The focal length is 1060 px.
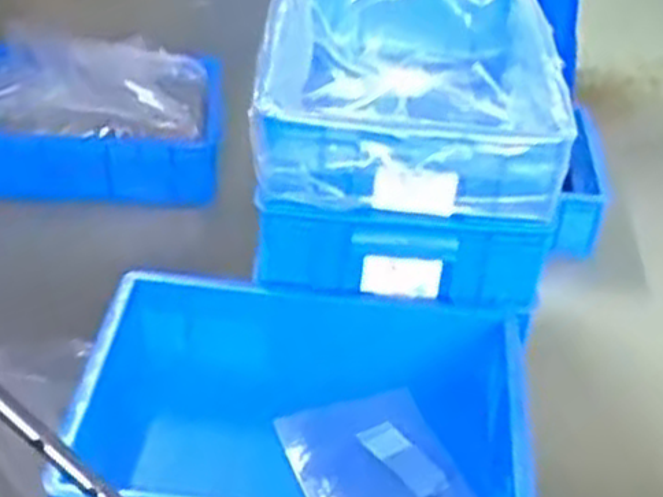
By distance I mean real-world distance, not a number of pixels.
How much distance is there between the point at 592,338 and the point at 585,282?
0.101 metres

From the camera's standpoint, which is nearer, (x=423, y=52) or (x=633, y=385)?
(x=423, y=52)

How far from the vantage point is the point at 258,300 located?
1122 millimetres

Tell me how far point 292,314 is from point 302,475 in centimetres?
17.3

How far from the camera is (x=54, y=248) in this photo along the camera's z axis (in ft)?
5.294

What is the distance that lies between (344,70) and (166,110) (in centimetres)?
39.4

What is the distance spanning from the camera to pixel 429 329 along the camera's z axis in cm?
113.5

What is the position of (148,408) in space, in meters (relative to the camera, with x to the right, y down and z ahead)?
(-0.184, 0.161, 1.070)

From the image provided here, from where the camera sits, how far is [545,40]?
1.233 meters

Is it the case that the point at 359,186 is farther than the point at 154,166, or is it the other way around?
the point at 154,166

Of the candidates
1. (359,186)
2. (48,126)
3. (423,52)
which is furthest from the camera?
(48,126)

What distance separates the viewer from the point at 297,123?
40.98 inches

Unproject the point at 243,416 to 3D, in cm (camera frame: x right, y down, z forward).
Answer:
(-9.2, 17.5, 110.3)

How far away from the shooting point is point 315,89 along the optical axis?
1.333m

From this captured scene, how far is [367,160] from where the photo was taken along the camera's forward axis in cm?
104.8

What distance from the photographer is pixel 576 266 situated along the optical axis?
1.731m

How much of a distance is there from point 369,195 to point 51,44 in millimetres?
803

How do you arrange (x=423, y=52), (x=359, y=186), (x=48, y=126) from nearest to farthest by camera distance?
(x=359, y=186)
(x=423, y=52)
(x=48, y=126)

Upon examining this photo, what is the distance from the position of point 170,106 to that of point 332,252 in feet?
2.242

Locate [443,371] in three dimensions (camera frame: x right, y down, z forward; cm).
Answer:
(11.9, 13.1, 112.7)

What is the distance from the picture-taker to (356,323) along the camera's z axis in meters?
1.136

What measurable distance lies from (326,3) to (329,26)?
0.030 meters

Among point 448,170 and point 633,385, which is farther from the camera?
point 633,385
